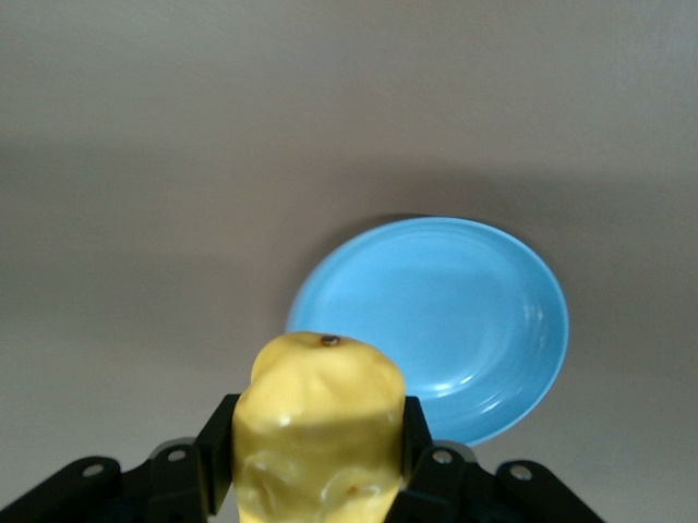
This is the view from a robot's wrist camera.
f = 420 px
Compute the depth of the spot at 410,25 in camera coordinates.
23.9 centimeters.

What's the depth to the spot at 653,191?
27.2 centimeters.

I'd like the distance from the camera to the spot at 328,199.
27.8 centimeters.

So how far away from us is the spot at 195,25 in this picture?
24.1 centimeters.

